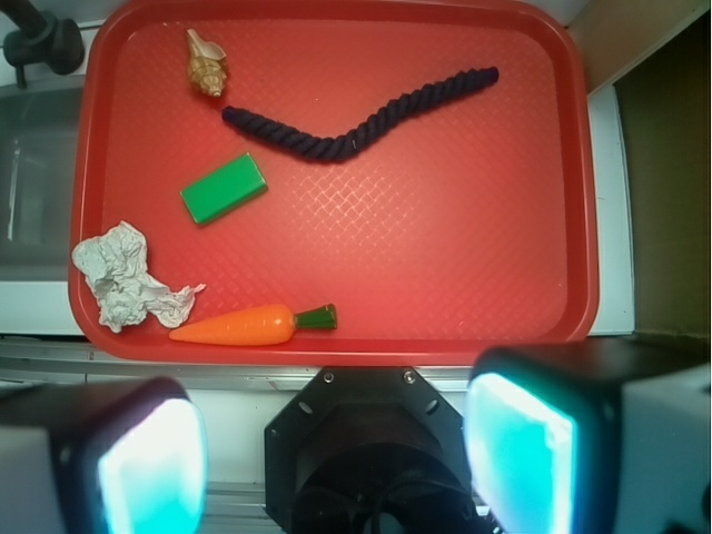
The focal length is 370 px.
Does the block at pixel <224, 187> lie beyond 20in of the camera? Nope
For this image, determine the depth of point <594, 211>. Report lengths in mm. 291
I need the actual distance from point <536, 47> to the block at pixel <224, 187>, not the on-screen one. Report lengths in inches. 11.7
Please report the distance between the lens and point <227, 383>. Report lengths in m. 0.283
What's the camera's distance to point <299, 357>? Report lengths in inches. 10.8
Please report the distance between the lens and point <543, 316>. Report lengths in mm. 292
